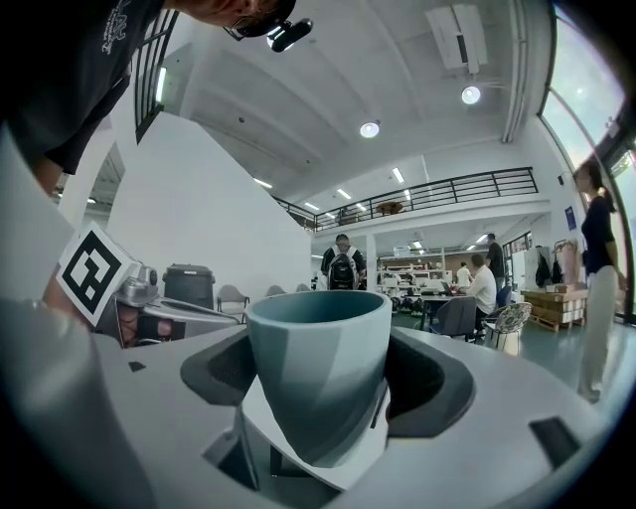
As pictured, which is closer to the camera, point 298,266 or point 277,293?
point 277,293

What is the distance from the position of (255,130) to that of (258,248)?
4.429 m

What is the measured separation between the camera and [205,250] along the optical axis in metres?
1.971

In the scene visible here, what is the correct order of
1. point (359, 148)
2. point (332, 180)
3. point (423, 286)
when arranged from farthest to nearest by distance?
point (332, 180) → point (359, 148) → point (423, 286)

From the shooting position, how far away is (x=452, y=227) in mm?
3282

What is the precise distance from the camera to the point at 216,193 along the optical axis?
210.8 centimetres

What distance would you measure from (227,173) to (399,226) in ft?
13.873

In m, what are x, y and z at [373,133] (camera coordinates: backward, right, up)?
(-3.202, 1.421, 3.136)

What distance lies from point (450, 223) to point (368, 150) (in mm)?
3525

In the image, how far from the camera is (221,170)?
2.159 metres

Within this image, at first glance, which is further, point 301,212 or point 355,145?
point 301,212

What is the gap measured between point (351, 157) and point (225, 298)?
5.706m

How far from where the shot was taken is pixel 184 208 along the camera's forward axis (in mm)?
1723

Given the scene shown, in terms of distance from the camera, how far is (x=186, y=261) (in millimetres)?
1740

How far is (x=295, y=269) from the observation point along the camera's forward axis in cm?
330.8

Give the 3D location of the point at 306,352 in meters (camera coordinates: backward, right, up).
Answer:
(-0.055, -0.005, -0.040)

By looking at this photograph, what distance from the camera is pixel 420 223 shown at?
3488mm

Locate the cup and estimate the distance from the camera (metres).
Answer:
[319, 367], 0.054 metres
